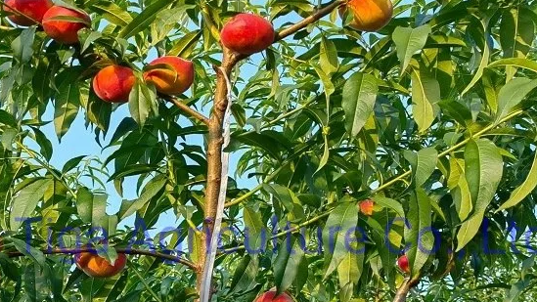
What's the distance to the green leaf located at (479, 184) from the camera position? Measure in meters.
It's roughly 1.369 m from the lens.
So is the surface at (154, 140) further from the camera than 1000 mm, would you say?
yes
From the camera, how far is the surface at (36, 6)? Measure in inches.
It's roughly 59.8 in from the lens.
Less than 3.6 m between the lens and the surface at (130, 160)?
yes
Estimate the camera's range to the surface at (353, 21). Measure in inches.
62.5 in or so.
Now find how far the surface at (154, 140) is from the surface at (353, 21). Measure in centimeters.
I get 30.3 cm.
